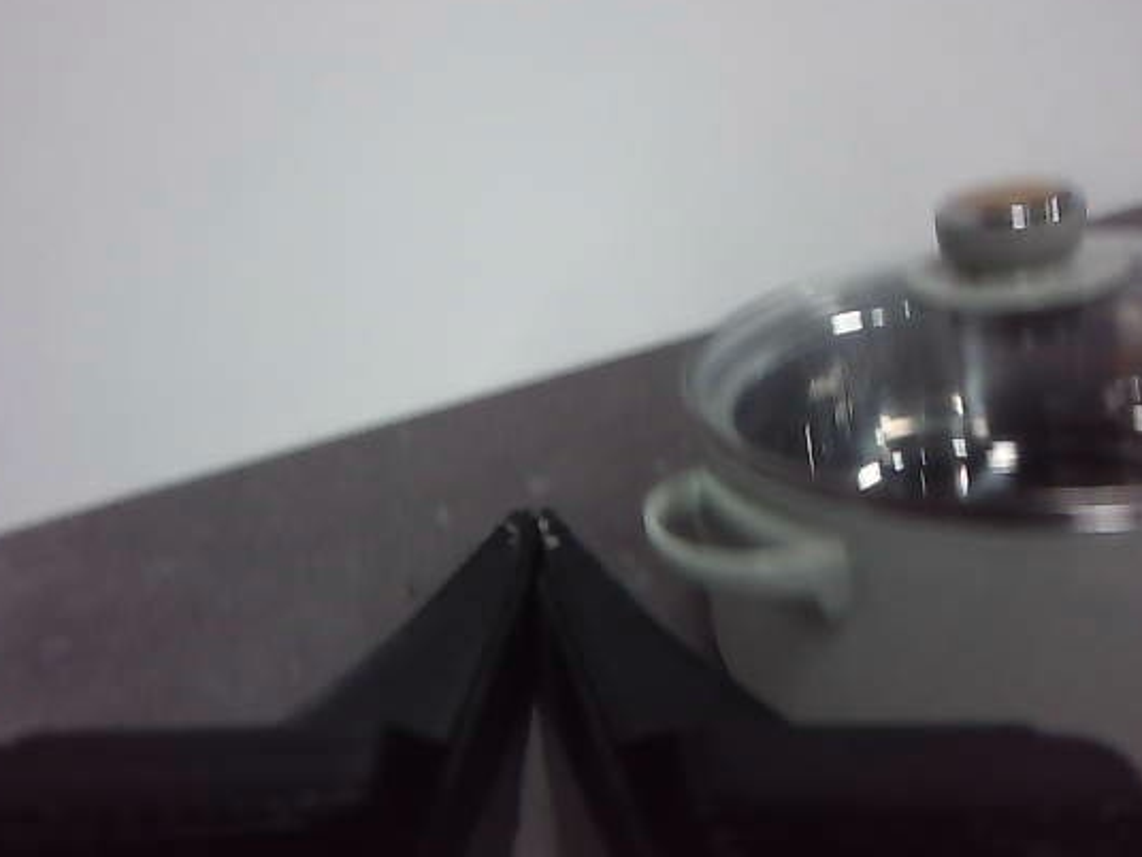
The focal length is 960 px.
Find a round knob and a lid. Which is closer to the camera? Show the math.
Round knob: pixel (1015, 227), depth ~ 31.6 cm
Lid: pixel (953, 421), depth ~ 40.5 cm
Compare the depths: 31.6 < 40.5
Answer: round knob
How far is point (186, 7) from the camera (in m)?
0.70
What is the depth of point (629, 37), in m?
0.78
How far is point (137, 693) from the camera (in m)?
0.51
